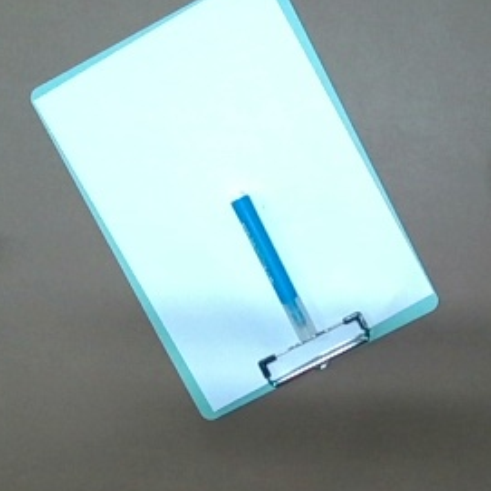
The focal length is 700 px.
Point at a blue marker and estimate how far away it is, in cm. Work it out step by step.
Pixel: (243, 203)
Edges: (239, 199), (310, 338)
Size in the image = sqrt((310 - 239)**2 + (338 - 199)**2) = 156 px
True size ~ 12.9 cm
Distance from the camera = focal length * true size / size in the image = 700 * 12.9 / 156 = 57.9 cm
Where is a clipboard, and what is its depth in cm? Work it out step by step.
Pixel: (207, 113)
Edges: (148, 27), (319, 365)
Size in the image = sqrt((319 - 148)**2 + (365 - 27)**2) = 379 px
True size ~ 30.8 cm
Distance from the camera = focal length * true size / size in the image = 700 * 30.8 / 379 = 56.9 cm
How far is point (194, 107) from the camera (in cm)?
56.8
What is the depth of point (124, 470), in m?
0.608
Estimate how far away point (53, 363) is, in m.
0.598
